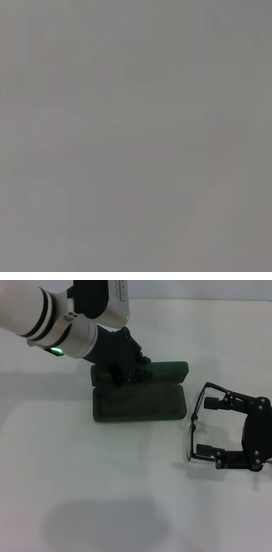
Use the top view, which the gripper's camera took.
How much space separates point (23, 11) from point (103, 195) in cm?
17.1

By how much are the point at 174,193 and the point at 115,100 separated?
0.259ft

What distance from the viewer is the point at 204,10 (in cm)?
46.2

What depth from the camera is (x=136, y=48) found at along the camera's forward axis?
45.7 cm

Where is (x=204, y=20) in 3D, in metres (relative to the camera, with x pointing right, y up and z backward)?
(0.040, 0.067, -0.456)

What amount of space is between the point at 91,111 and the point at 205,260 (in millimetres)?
123

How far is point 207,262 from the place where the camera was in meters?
0.349

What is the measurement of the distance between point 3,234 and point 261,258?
0.136m

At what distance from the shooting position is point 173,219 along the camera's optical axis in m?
0.370

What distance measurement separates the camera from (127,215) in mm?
379

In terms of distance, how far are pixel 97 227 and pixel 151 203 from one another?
0.096ft

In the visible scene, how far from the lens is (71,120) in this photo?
43.3 cm

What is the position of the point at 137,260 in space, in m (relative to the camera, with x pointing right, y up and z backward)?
(0.001, -0.059, -0.361)

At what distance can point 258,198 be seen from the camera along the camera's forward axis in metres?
0.363

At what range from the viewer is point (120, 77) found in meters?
0.445

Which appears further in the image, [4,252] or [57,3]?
[57,3]

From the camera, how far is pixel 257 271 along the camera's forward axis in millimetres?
338

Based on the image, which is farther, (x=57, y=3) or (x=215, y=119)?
(x=57, y=3)

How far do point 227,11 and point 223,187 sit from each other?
0.422ft

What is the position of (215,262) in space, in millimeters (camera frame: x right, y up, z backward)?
(37, -58, -348)
